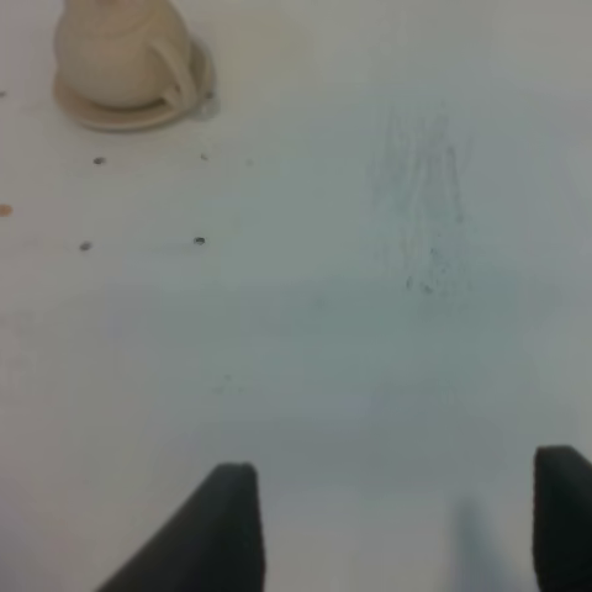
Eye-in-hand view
Input: Is the handle still farther away than 590 mm along the line the tool tip is pointing? (Y/N)
Output: N
Input: Camera view: the handle left or right of the gripper?
Output: left
Input: What is the up/down distance the TCP must travel in the tool frame to align with the handle?
Output: 4 mm up
